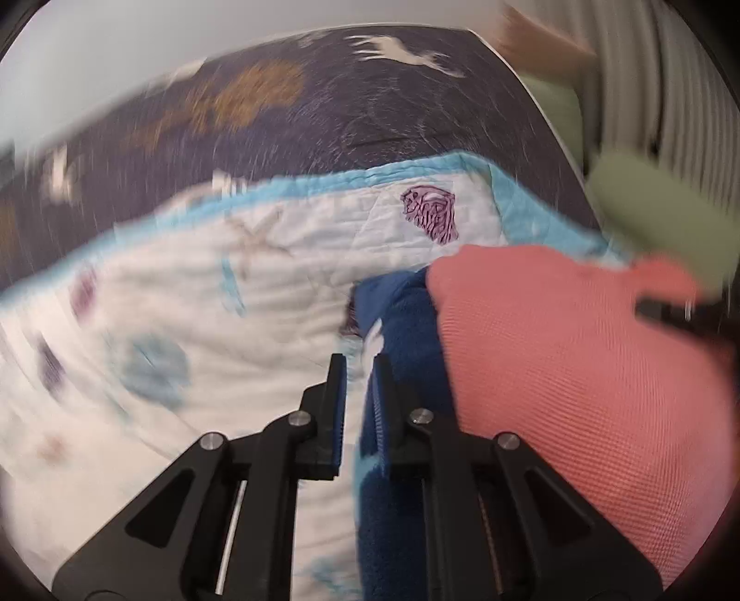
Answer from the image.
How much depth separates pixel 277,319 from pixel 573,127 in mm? 269
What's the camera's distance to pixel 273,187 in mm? 393
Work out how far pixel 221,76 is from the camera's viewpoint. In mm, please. 476
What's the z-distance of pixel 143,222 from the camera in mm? 386
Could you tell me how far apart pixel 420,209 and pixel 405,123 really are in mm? 210
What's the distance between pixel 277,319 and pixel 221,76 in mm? 622
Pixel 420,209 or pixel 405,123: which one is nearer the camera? pixel 420,209
